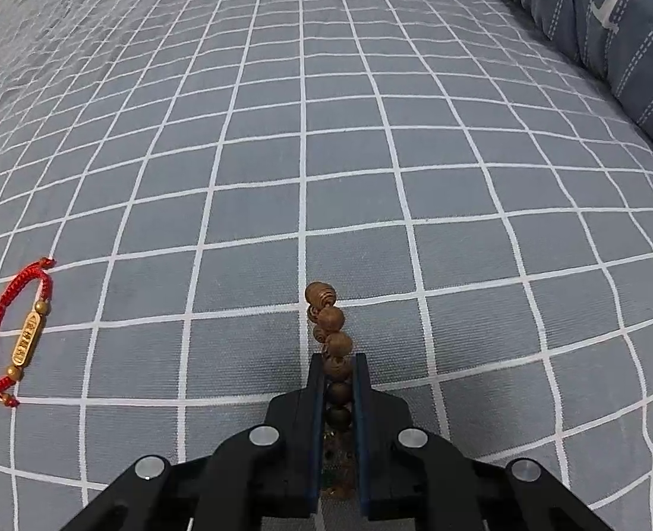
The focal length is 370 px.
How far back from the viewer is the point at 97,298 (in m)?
0.154

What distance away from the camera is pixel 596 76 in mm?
279

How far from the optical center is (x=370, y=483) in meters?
0.064

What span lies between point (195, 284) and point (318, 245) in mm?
58

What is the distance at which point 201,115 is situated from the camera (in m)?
0.226

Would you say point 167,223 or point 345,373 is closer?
point 345,373

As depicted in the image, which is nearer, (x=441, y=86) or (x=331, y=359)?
(x=331, y=359)

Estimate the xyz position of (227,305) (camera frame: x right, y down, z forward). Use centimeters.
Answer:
(-4.2, 1.7, 15.1)

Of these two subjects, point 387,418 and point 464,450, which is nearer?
point 387,418

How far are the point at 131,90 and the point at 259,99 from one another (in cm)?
13.2

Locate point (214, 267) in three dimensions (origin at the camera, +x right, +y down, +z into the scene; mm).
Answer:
(-51, 1, 161)

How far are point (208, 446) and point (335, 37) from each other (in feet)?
1.066

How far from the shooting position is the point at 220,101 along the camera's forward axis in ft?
0.768

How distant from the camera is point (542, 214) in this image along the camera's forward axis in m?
0.168

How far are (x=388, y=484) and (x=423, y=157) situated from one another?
0.172 meters

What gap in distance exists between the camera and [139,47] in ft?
1.005

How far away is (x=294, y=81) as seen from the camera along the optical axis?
9.60 inches
